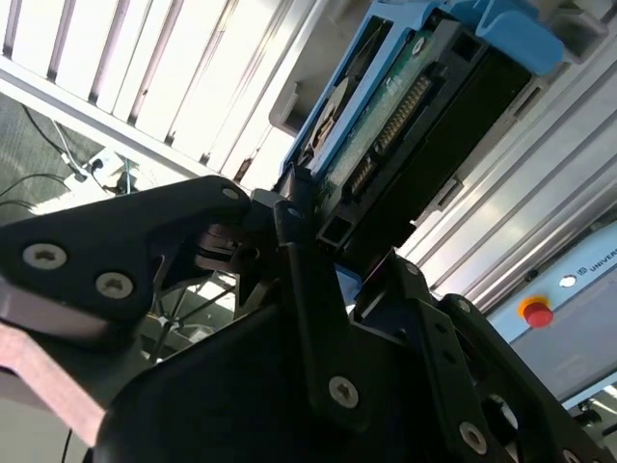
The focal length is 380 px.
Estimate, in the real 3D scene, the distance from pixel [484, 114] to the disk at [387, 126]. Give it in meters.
0.026
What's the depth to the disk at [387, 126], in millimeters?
109
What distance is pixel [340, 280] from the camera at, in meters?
0.124
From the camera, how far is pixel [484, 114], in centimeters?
10.1
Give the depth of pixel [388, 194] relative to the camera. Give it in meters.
0.114
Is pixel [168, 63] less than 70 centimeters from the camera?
Yes
